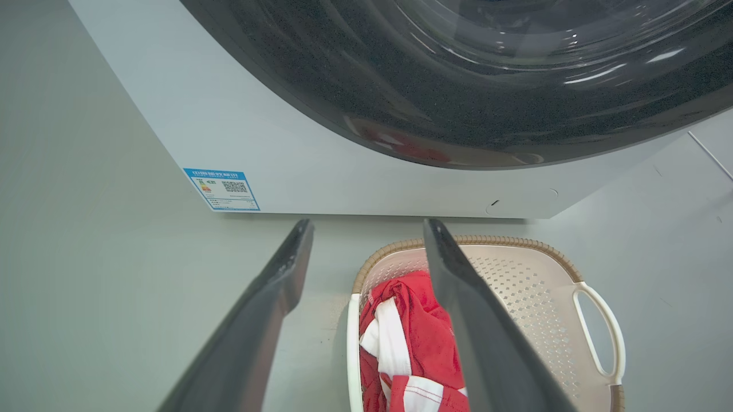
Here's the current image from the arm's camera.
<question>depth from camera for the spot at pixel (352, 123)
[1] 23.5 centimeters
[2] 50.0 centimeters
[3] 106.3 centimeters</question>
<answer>1</answer>
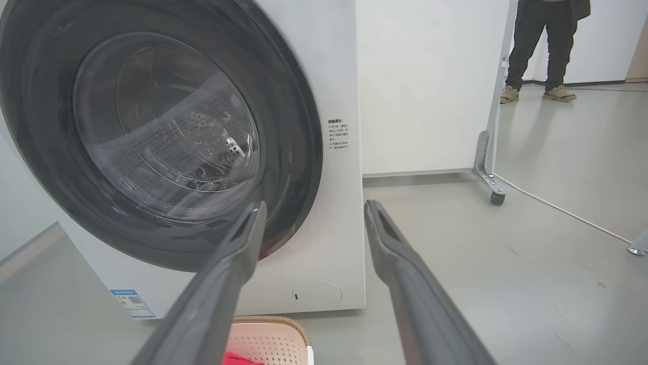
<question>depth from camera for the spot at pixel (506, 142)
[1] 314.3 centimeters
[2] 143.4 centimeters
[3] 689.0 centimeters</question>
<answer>2</answer>
